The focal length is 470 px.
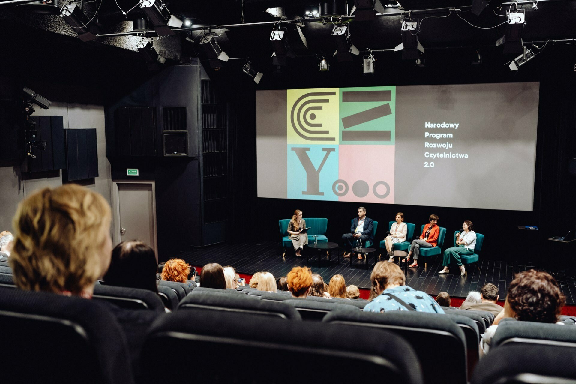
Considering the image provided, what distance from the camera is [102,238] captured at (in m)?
0.98

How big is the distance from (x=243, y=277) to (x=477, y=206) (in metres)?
4.31

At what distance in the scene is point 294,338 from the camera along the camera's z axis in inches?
28.6

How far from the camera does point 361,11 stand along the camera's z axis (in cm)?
532

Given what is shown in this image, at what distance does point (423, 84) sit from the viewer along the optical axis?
334 inches

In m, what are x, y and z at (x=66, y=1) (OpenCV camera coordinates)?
(-2.97, -2.55, 6.32)

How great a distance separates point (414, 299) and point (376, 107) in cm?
659

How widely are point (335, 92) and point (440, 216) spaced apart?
120 inches

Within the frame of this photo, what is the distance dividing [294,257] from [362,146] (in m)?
2.48

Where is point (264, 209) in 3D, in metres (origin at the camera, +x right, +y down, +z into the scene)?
(-0.49, 0.37, 10.01)

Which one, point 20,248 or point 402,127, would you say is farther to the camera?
point 402,127

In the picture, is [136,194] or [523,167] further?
[136,194]

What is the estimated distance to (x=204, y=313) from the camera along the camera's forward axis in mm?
817

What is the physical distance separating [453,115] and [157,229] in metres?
6.08

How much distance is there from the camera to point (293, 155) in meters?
9.49

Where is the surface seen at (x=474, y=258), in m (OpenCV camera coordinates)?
(3.05, 1.09, 7.73)

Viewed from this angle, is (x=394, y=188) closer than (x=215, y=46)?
No

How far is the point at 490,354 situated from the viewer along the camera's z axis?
0.71m

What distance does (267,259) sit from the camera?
8.80 metres

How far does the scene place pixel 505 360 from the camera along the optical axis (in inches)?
27.3

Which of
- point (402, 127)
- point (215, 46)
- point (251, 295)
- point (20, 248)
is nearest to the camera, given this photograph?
point (20, 248)

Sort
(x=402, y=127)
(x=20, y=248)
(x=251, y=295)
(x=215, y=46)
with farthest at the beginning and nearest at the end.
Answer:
(x=402, y=127) → (x=215, y=46) → (x=251, y=295) → (x=20, y=248)

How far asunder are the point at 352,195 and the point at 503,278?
9.96ft
